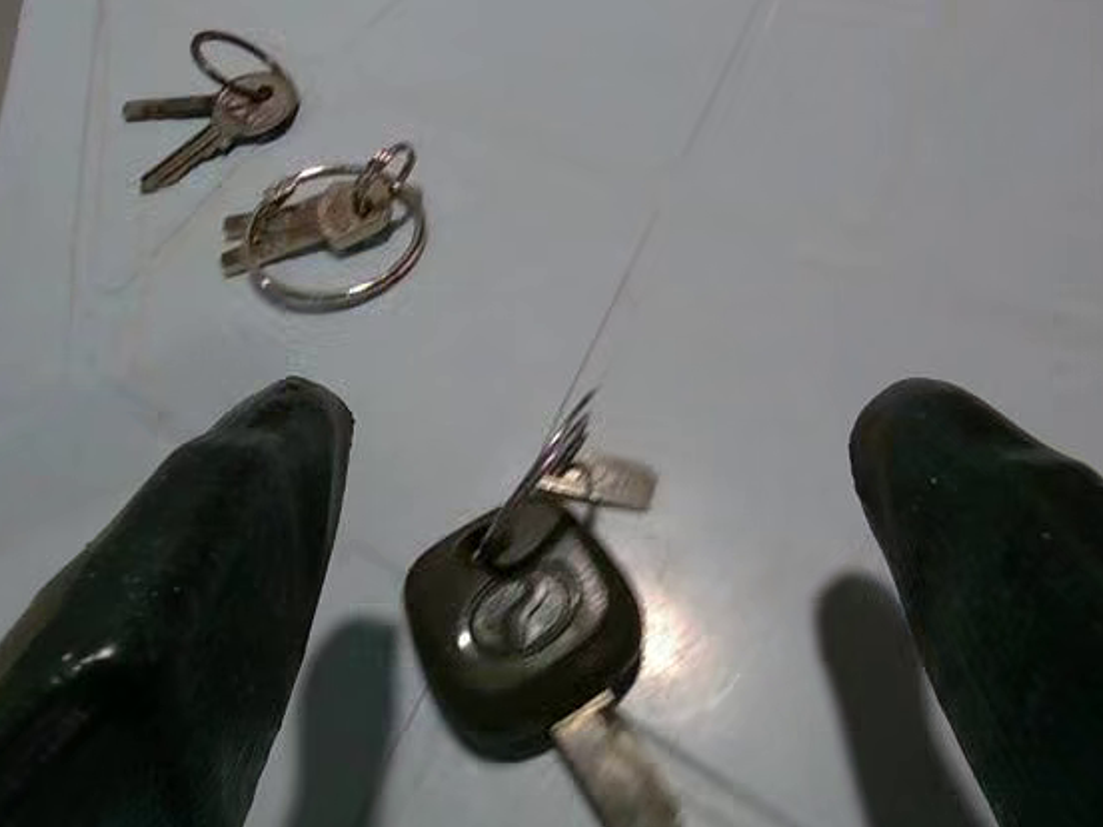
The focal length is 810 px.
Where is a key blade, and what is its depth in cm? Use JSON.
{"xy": [624, 788], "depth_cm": 11.8}
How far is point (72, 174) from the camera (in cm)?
21.3
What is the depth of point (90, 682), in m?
0.06
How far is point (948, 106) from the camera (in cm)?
19.8
